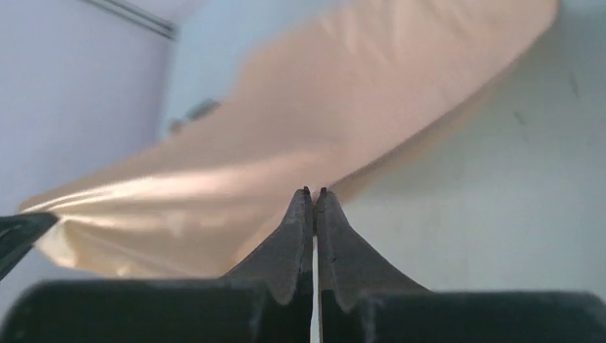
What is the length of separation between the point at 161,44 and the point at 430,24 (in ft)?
2.642

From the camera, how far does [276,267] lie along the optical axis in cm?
8.2

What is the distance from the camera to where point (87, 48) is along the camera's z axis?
3.041 ft

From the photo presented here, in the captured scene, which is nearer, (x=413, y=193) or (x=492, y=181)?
(x=492, y=181)

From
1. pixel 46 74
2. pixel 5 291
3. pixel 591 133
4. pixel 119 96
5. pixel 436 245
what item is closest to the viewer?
pixel 591 133

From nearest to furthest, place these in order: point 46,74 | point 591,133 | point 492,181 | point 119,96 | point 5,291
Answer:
1. point 591,133
2. point 492,181
3. point 5,291
4. point 46,74
5. point 119,96

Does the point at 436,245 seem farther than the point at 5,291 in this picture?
No

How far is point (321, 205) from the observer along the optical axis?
0.410 feet

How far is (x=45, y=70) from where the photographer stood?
34.03 inches

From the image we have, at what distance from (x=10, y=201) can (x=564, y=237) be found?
0.878 m

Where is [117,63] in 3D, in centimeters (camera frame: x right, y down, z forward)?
(-42.3, -24.8, 96.8)

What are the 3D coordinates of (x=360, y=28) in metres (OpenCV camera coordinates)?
(0.069, -0.171, 0.496)

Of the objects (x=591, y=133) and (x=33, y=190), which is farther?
(x=33, y=190)

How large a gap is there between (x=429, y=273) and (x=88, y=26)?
0.904 metres

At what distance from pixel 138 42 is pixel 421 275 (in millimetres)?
893

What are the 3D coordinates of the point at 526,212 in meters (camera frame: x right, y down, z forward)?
(0.183, 0.033, 0.340)

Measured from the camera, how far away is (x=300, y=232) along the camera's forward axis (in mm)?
102

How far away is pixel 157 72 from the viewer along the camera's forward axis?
1032 millimetres

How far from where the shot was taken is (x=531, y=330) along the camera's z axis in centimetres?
3.1

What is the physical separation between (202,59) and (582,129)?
27.31 inches

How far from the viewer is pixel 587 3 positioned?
0.333 m

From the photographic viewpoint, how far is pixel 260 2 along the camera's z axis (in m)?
0.719

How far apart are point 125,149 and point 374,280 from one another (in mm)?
969
